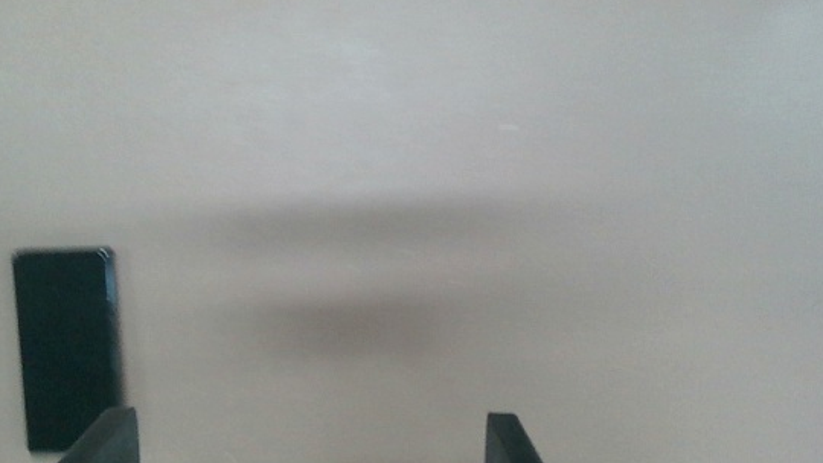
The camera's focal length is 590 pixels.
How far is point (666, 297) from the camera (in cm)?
43.8
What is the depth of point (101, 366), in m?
0.438
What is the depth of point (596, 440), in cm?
45.1
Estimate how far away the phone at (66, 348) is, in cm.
44.9
